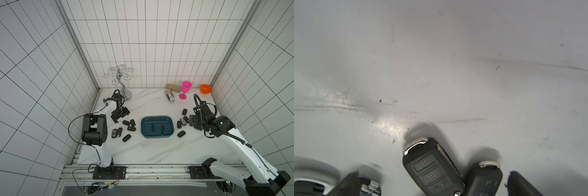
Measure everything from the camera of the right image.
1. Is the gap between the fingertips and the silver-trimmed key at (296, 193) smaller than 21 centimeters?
Yes.
